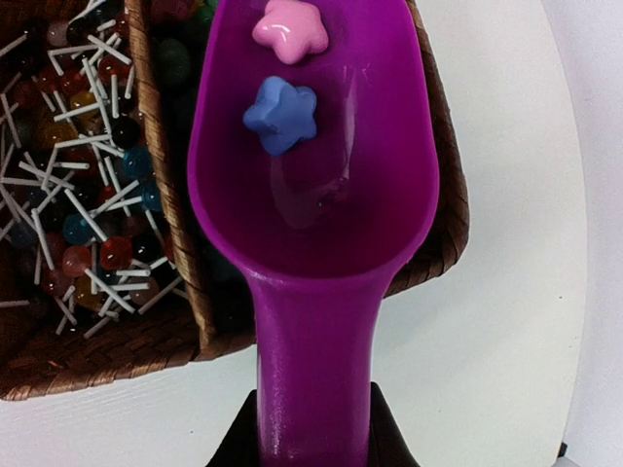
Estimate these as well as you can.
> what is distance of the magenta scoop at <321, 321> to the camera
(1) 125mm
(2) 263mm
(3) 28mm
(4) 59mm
4
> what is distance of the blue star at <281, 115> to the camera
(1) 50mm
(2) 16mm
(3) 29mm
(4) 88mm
4
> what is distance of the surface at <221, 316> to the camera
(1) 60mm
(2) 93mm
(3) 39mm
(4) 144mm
2
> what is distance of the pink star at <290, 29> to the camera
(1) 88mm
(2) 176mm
1
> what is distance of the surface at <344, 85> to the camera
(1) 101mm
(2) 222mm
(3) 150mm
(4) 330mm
1
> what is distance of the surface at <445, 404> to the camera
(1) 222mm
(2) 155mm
1
